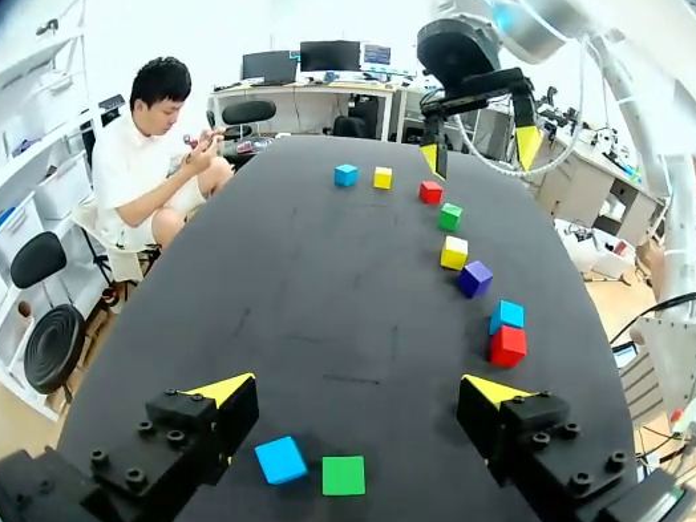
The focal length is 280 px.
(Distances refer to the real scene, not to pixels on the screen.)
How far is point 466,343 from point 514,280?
5.70 inches

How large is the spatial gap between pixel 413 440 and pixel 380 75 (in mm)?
2981

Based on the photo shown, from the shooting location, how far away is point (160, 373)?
0.23 m

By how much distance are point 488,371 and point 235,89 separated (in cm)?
285.6

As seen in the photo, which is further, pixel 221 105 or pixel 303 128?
pixel 303 128

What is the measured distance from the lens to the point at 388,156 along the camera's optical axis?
25.74 inches

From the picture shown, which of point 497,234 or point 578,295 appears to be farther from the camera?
point 497,234

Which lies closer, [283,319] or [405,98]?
[283,319]

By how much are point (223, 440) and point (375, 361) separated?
20.5 cm

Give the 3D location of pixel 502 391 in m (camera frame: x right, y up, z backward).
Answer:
(0.056, -0.047, -0.082)

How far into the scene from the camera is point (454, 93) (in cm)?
25.4

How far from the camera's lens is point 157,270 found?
1.108ft

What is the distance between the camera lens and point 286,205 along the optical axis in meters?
0.46

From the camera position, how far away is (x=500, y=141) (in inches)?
97.03

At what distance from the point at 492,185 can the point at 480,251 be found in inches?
11.09

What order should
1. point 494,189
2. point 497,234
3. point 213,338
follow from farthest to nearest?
point 494,189 > point 497,234 > point 213,338

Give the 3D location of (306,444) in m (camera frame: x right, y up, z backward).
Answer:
(-0.036, -0.152, -0.196)

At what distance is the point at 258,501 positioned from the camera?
0.15 meters

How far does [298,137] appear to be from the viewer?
2.446 ft

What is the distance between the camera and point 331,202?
1.551 ft

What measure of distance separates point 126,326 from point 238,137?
210.3cm

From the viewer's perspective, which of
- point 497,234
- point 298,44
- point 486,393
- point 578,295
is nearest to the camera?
point 486,393

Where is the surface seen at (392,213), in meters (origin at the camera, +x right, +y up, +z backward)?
(0.073, 0.079, -0.454)
